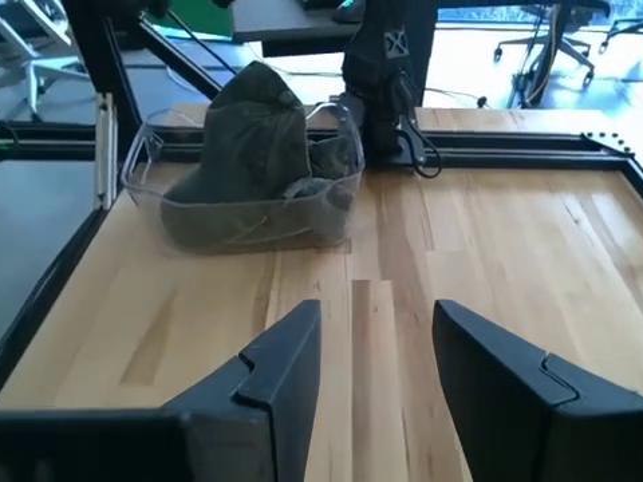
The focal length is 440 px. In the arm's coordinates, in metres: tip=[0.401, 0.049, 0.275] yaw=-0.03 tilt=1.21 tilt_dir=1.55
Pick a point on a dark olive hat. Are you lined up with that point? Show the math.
Dark olive hat: pixel (252, 134)
Where the gripper would land, going straight down: below the image
Offset right in the image ≈ -0.117 m
Offset up in the image ≈ 0.374 m
Image right, in the arm's axes = (cos(yaw), sin(yaw)) = (cos(-0.03), sin(-0.03)) = (1.000, -0.030)
Image up, in the arm's axes = (-sin(yaw), cos(yaw)) = (0.030, 1.000)
Move = offset right · image right + offset up · image up = -0.117 · (1.000, -0.030) + 0.374 · (0.030, 1.000) = (-0.106, 0.378) m
Target = tip + move = (0.401, 0.049) + (-0.106, 0.378) = (0.295, 0.427) m
Distance to move = √((-0.106)² + 0.378²) = 0.393 m
Lined up (within 0.02 m)? 0.393 ≥ 0.02, so no
